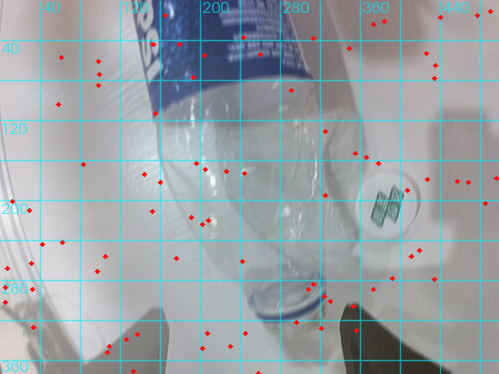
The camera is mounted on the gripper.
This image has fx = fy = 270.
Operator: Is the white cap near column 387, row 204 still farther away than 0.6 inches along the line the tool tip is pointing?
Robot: yes
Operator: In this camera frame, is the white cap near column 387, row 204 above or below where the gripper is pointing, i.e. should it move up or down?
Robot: up
